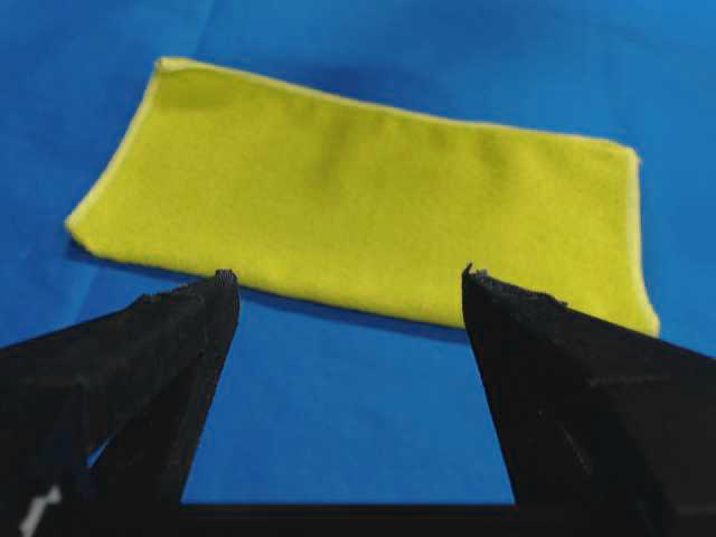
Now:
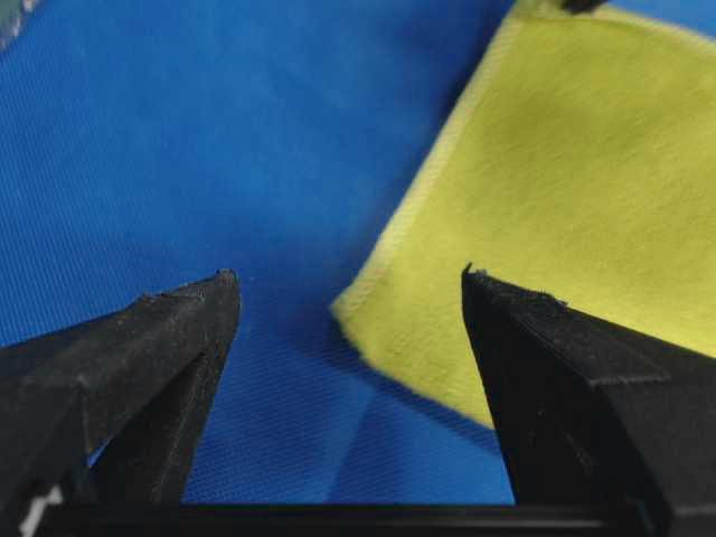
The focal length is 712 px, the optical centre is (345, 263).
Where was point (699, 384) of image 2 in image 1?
on the gripper
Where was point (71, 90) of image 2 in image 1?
out of view
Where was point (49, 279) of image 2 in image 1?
out of view
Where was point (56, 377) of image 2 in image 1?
on the gripper
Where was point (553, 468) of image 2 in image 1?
on the gripper
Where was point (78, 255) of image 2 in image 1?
out of view
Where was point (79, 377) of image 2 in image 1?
on the gripper
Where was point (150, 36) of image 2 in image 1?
out of view
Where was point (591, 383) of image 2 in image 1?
on the gripper
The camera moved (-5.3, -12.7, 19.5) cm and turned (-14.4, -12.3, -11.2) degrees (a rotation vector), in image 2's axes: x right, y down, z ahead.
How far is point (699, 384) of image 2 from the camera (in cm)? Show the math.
In image 1: it moves with the camera, so can't triangulate
Depth by eye ≈ 9.3 cm
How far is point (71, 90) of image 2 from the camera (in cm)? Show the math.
In image 1: out of view, so can't triangulate
Depth by eye ≈ 20.6 cm
